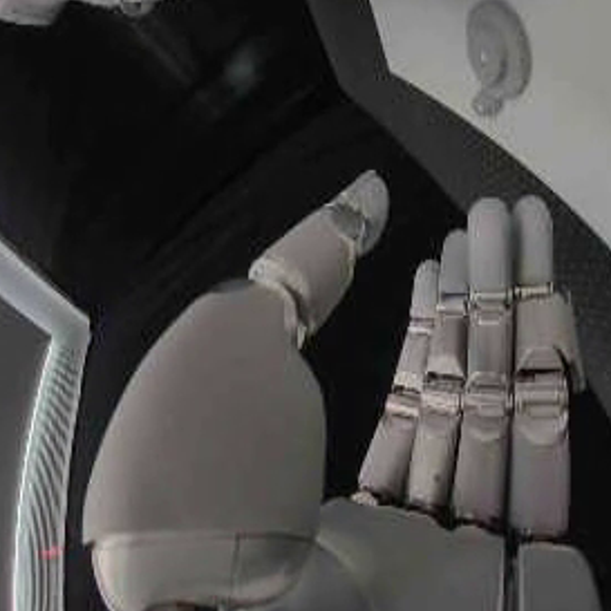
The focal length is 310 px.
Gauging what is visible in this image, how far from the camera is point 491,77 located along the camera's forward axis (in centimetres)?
17.7

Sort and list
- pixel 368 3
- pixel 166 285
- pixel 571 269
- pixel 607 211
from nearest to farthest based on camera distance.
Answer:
pixel 607 211 < pixel 571 269 < pixel 368 3 < pixel 166 285

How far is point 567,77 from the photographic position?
0.405ft

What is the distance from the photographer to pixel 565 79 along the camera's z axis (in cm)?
12.6

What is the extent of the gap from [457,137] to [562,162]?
0.600 ft

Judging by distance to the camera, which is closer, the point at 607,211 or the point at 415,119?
the point at 607,211

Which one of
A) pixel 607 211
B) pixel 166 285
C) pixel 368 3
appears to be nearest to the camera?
pixel 607 211

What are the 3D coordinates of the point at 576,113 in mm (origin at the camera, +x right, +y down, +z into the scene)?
(167, -102, 130)

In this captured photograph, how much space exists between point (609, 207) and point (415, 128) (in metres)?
0.366

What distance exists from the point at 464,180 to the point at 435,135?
0.069 meters

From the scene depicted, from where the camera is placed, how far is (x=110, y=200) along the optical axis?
4.536ft

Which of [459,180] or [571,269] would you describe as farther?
[459,180]

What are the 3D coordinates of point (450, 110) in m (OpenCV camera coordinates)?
(0.166, -0.188, 0.307)

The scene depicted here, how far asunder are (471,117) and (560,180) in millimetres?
128

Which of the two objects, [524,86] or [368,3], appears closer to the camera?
[524,86]

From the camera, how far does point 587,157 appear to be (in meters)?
0.137

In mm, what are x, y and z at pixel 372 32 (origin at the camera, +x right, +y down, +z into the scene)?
(94, -342, 398)

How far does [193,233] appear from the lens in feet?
5.411

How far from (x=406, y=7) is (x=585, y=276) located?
291 millimetres

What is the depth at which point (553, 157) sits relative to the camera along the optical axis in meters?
0.171

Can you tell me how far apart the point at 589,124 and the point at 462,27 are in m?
0.137

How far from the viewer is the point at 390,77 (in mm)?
434

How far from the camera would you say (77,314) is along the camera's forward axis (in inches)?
68.81
